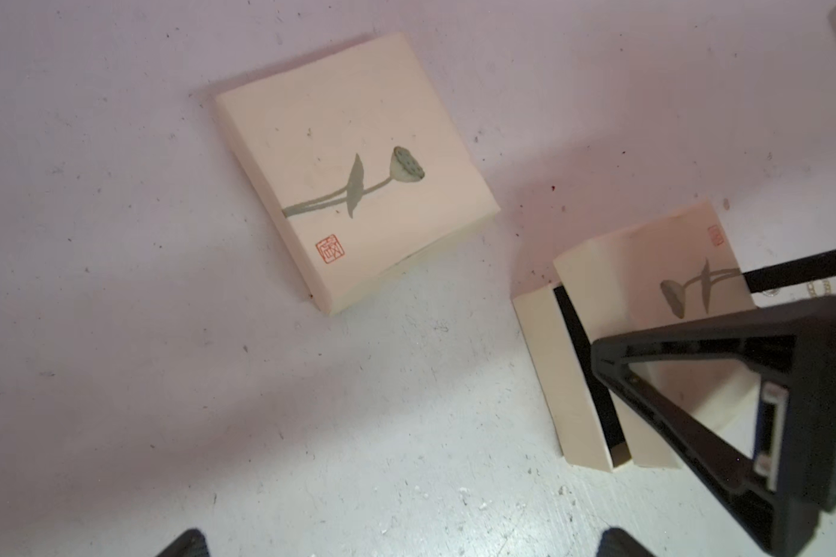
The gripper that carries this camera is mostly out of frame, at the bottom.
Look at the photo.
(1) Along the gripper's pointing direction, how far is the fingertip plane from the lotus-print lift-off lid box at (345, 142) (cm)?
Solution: 11.4
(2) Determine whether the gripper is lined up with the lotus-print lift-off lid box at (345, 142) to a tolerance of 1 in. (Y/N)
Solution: N
